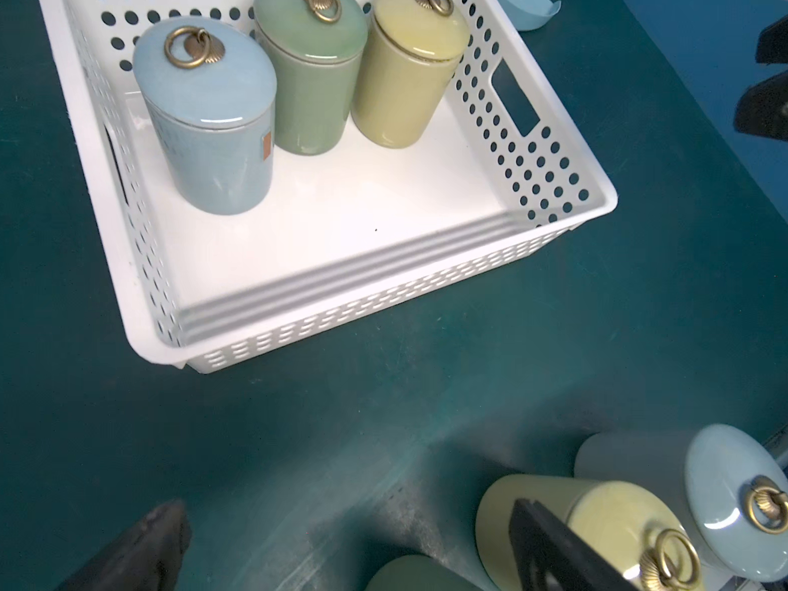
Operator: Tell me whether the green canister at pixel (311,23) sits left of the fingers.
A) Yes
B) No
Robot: A) Yes
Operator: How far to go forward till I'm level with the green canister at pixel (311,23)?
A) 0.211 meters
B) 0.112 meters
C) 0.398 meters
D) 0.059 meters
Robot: A) 0.211 meters
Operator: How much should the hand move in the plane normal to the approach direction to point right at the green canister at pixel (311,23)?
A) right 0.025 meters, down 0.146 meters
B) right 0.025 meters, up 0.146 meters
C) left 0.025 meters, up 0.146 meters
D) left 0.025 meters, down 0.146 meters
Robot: C) left 0.025 meters, up 0.146 meters
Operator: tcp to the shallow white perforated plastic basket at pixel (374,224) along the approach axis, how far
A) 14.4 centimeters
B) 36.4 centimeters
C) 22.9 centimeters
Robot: C) 22.9 centimeters
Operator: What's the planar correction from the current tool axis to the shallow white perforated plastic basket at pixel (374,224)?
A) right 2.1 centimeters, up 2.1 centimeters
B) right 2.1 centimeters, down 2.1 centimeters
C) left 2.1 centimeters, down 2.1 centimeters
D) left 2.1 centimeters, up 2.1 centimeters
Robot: A) right 2.1 centimeters, up 2.1 centimeters
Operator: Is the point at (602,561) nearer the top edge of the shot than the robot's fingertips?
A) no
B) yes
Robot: A) no
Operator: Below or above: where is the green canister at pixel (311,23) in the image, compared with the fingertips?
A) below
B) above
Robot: B) above
